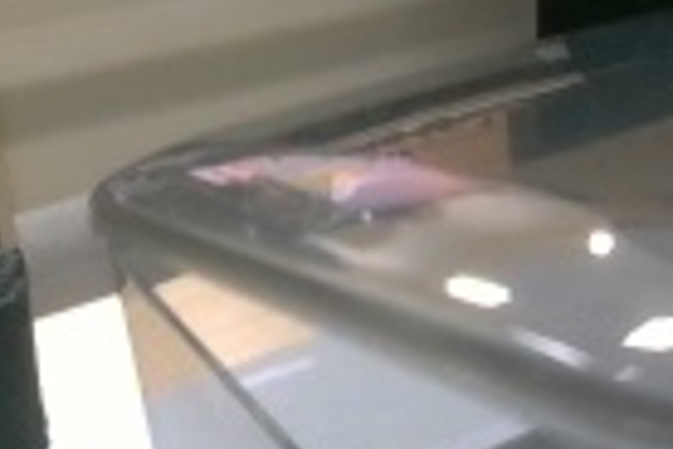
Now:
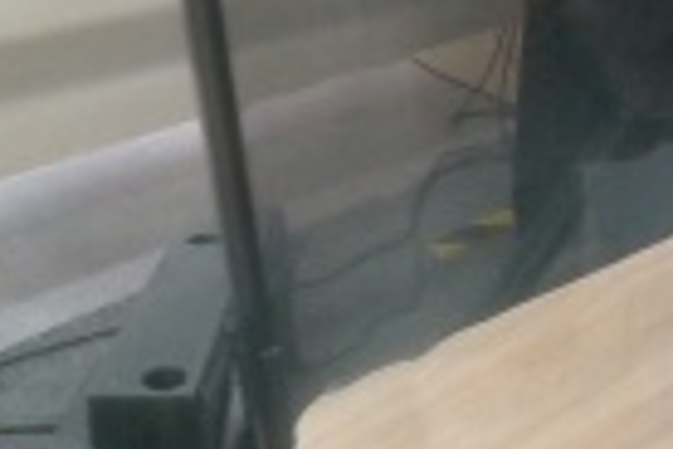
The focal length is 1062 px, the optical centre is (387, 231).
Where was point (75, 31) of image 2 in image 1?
[129, 67]
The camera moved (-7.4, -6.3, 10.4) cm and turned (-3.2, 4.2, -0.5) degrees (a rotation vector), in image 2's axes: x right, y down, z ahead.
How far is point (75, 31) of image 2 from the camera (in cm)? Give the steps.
Same point in image 1: (129, 67)
Lens distortion: small
Corrected for the turn = (129, 67) rotated by (3.2, -4.2, 0.5) degrees = (43, -1)
Parallax in x = 43 - 75 = -32 px
Pixels from centre = 43 - 387 = -344 px
Depth = (focal length * move right - pixels from centre * move ahead) / parallax = (1062 * (-7.4) - (-344) * 10.4) / (-32) = (-7858.8 - (-3577.6)) / (-32) = -4281.2 / (-32) = 133.8 cm
